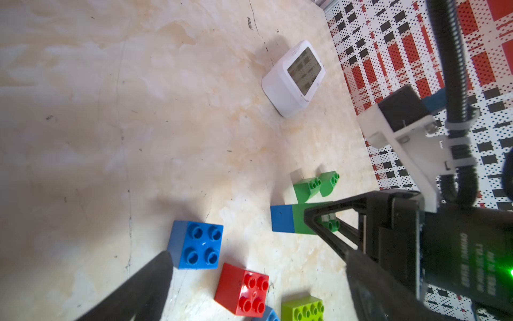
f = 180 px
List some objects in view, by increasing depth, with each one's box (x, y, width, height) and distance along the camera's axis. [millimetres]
blue toy block: [167, 221, 56, 49]; 138 mm
red toy block: [214, 263, 55, 55]; 157 mm
blue toy block: [270, 205, 25, 28]; 233 mm
white digital clock: [262, 40, 63, 77]; 264 mm

